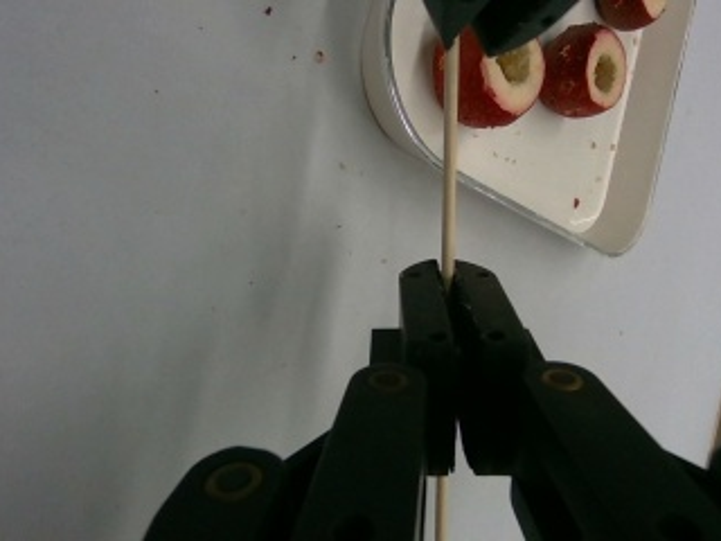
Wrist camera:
The surface at (598,185) and the surface at (285,285) differ in depth, and the closer of them is the surface at (285,285).
The surface at (688,140) and the surface at (339,23) differ in depth, and the closer of them is the surface at (339,23).
The surface at (131,438) and the surface at (568,93) differ in depth, and the closer of them is the surface at (131,438).
From where the picture was taken, the surface at (1,327) is about 3.5 inches away.
From the surface at (598,185) to the surface at (131,438) it is 7.4 inches.
